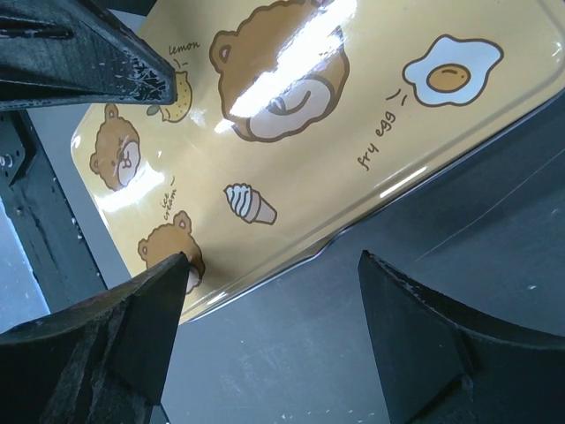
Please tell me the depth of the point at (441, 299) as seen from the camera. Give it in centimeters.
Somewhere near 9.5cm.
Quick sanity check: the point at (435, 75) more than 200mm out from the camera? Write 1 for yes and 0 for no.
0
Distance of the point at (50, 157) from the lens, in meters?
The depth is 0.324m.
